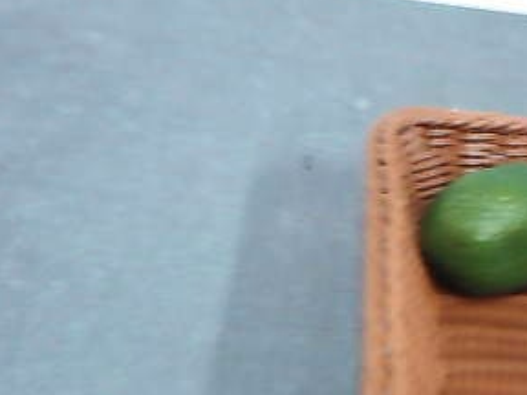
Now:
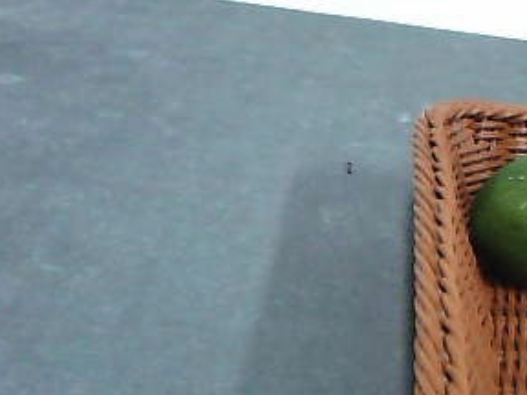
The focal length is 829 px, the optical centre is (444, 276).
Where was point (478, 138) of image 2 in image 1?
[430, 145]
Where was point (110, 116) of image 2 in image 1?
[70, 110]
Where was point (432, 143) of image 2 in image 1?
[382, 161]
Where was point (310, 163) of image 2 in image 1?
[269, 159]
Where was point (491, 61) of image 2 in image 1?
[451, 35]
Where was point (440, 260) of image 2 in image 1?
[384, 294]
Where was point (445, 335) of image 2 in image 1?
[387, 377]
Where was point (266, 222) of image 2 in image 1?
[226, 225]
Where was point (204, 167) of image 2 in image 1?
[164, 166]
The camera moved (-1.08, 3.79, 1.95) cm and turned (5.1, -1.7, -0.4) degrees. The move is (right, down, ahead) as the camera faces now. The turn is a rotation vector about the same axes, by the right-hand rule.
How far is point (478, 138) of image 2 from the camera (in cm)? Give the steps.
Match in image 1: (430, 145)
Lens distortion: small
Without the rotation = (430, 145) rotated by (-5.1, 1.7, 0.4) degrees = (455, 220)
Shift in y = 220 − 138 = 82 px
Pixels from centre = 220 − 276 = -56 px
Depth = (focal length × move down − pixels from centre × move ahead) ÷ shift = (829 × 3.79 − (-56) × 1.95) ÷ 82 = (3141.91 − (-109.2)) ÷ 82 = 3251.11 ÷ 82 = 39.6 cm
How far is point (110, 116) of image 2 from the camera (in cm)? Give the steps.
Match in image 1: (70, 110)
Lens distortion: small
Without the rotation = (70, 110) rotated by (-5.1, 1.7, 0.4) degrees = (105, 185)
Shift in y = 185 − 116 = 69 px
Pixels from centre = 185 − 276 = -91 px
Depth = (focal length × move down − pixels from centre × move ahead) ÷ shift = (829 × 3.79 − (-91) × 1.95) ÷ 69 = (3141.91 − (-177.45)) ÷ 69 = 3319.36 ÷ 69 = 48.1 cm
